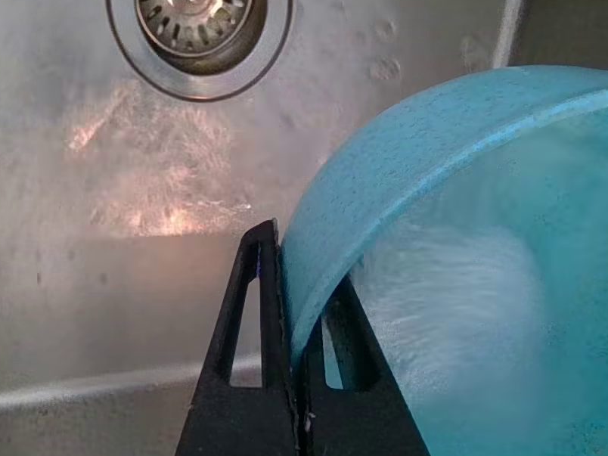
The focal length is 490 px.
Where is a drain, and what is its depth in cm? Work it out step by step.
Location: (198, 30)
Edges: (117, 41), (283, 41)
Apparent span = 283 - 117 = 166 px
Physical span ≈ 10.7 cm
Depth = focal length × physical span / apparent span = 490 × 10.7 / 166 = 31.6 cm
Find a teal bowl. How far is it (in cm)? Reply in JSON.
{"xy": [507, 210], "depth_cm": 14.1}
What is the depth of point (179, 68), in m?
0.304
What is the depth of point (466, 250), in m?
0.149
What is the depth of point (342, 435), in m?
0.074
